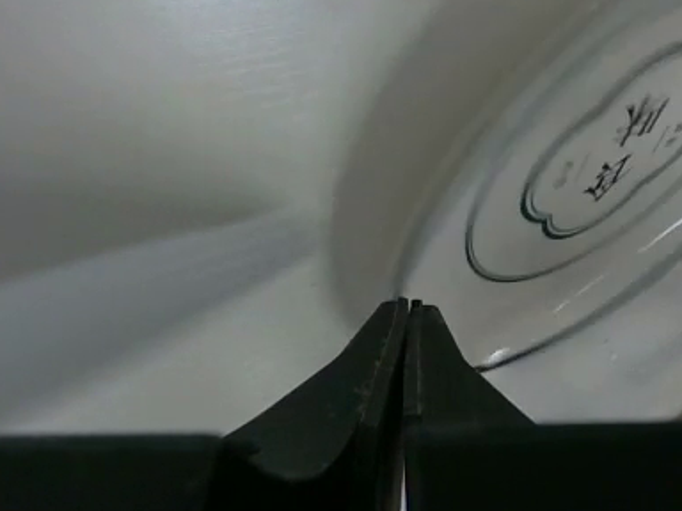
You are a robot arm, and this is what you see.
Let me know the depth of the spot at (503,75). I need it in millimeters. About 166 mm.
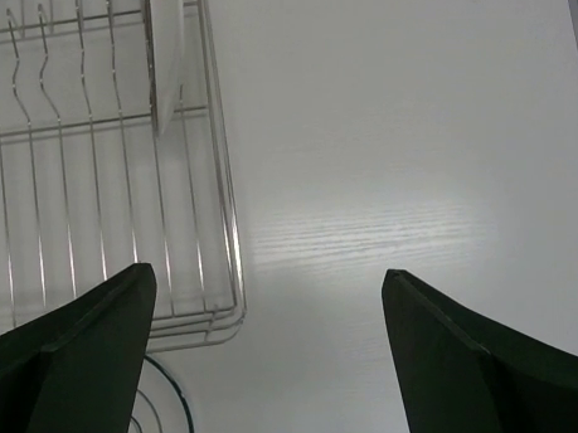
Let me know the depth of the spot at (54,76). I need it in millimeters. About 500 mm.
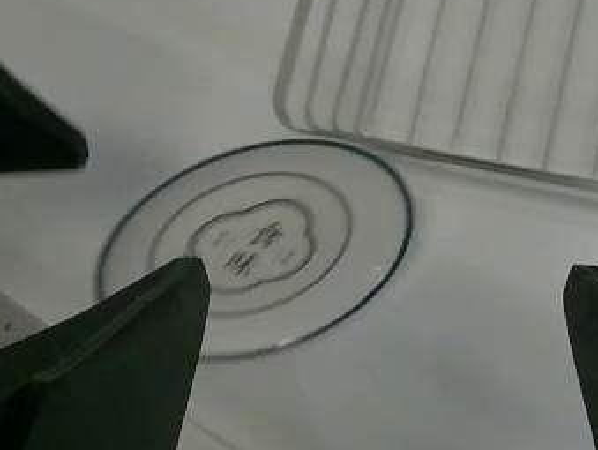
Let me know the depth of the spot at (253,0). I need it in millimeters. About 552 mm.
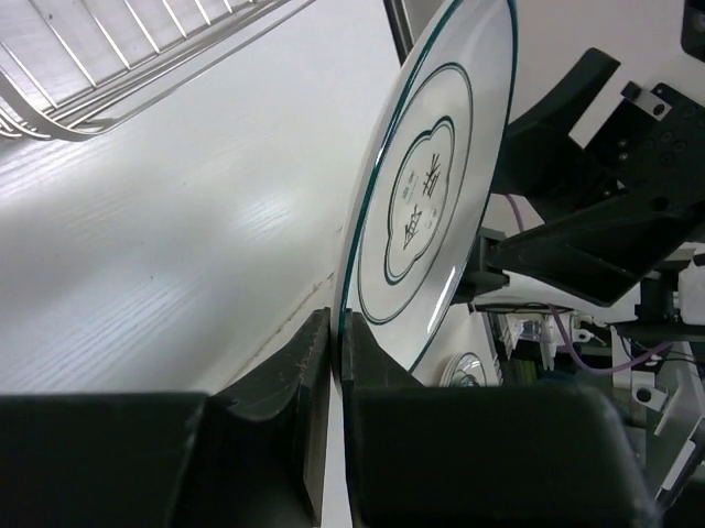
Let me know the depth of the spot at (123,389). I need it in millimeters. About 300 mm.
